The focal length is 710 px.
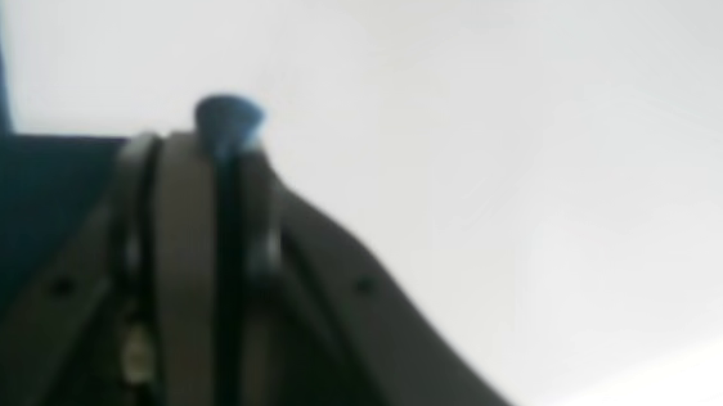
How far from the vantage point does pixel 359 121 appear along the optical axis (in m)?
0.14

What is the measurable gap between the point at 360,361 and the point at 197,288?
0.03 metres

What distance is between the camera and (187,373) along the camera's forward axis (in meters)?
0.09

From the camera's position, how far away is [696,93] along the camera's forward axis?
5.48 inches

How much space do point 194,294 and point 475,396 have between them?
4.0 centimetres

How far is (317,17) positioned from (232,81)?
20 mm

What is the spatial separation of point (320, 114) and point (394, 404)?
79 mm

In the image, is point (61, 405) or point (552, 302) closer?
point (61, 405)

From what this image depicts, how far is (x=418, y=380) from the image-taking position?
7.0 centimetres

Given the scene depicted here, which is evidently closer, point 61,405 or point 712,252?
point 61,405

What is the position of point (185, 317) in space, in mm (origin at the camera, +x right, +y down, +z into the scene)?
(-24, 15, 91)

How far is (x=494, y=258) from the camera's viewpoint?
13.5 centimetres

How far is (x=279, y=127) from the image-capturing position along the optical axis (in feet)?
0.44

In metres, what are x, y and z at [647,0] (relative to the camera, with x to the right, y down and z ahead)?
(0.050, -0.036, 0.140)

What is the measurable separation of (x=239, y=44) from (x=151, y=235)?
0.185 ft

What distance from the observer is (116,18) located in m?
0.14

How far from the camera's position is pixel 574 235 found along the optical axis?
0.447ft

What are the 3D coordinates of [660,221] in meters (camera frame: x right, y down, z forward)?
(0.051, 0.003, 0.137)

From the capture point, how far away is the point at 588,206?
13.7cm

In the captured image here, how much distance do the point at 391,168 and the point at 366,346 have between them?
2.60 inches
